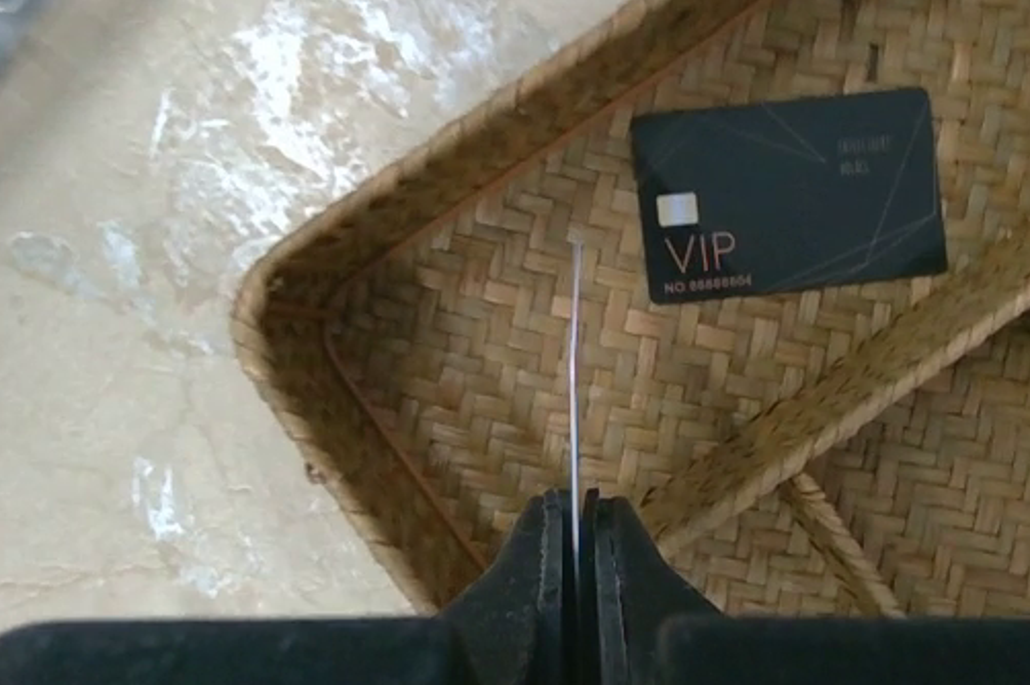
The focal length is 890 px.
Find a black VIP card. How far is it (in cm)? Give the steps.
Pixel: (786, 185)
Edge pixels: (640, 210), (936, 181)
Apparent span = √((936 − 640)² + (210 − 181)²) = 297 px
Real span ≈ 8.5 cm
Distance = focal length × real span / apparent span = 890 × 8.5 / 297 = 25.5 cm
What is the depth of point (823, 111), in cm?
25.2
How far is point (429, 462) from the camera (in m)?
0.253
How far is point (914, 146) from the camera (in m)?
0.253
